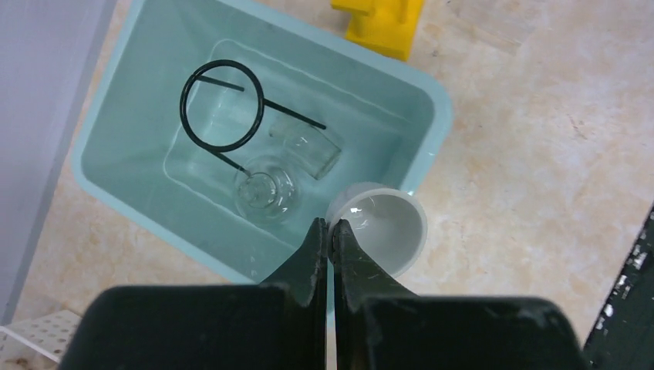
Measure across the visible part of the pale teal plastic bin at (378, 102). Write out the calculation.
Real size ≈ 21.0 cm
Edges: (208, 266), (308, 24)
Size in the image = √((308 - 208)² + (266 - 24)²) = 262 px
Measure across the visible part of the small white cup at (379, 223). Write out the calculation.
Real size ≈ 4.6 cm
Edges: (336, 197), (422, 248)
Size in the image = √((422 - 336)² + (248 - 197)²) = 100 px
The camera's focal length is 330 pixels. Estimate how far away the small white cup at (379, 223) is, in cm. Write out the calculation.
Distance = focal length × real size / size in the image = 330 × 4.6 / 100 = 15.2 cm
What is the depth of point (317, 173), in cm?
40.4
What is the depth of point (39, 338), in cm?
40.6
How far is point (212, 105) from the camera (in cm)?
41.6
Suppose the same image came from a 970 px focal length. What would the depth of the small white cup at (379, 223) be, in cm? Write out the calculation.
Distance = focal length × real size / size in the image = 970 × 4.6 / 100 = 44.6 cm
